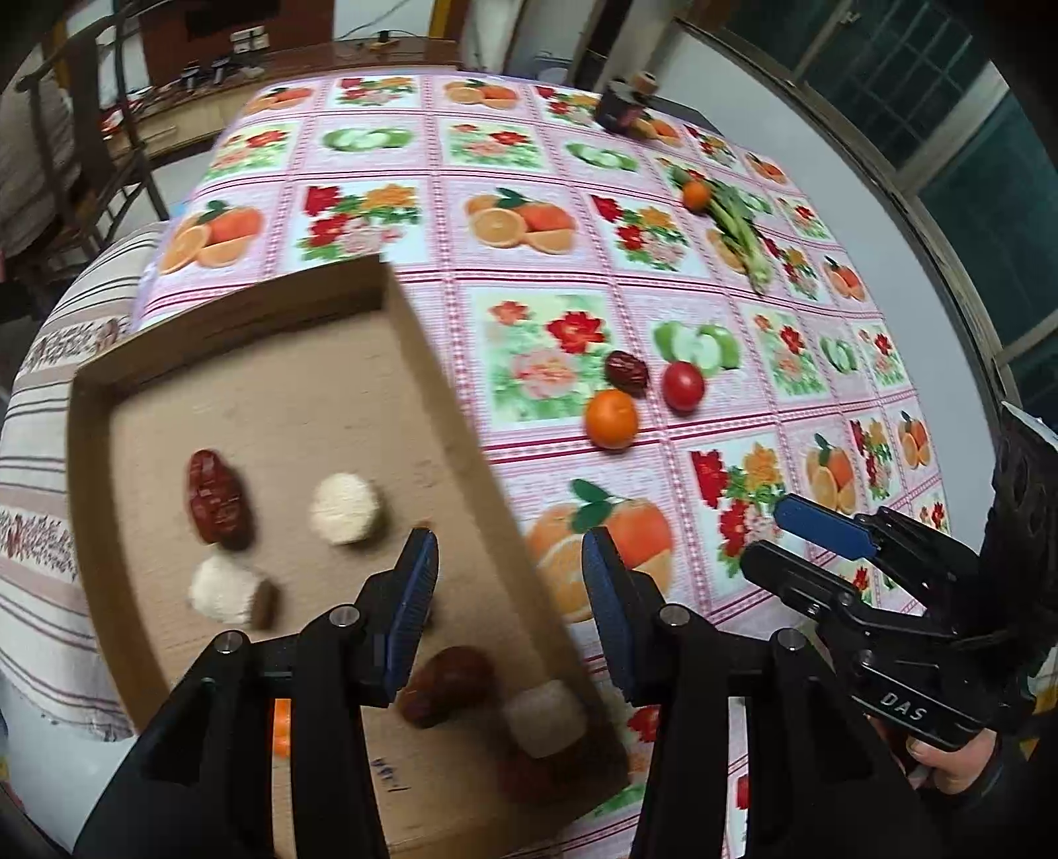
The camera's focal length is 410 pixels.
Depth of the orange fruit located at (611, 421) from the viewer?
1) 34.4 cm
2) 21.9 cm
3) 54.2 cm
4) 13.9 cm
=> 2
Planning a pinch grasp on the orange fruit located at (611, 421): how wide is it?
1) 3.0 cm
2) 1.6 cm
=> 1
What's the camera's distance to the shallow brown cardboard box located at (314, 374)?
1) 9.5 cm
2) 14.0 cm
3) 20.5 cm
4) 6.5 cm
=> 3
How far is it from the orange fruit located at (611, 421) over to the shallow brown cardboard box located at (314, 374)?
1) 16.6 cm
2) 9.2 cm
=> 1
